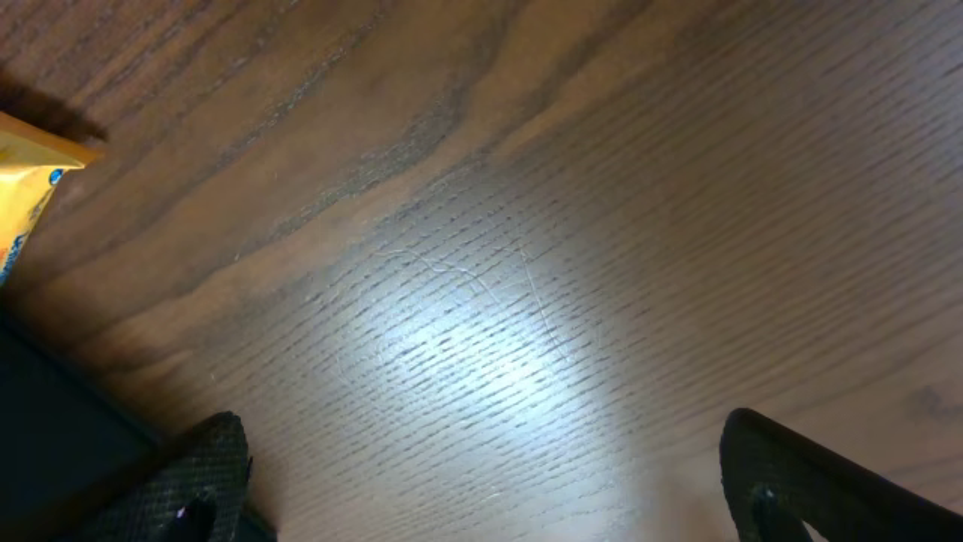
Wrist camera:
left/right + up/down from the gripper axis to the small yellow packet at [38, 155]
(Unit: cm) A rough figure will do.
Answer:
13 left; 4 up
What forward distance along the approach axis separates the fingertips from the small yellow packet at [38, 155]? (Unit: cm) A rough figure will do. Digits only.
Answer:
7
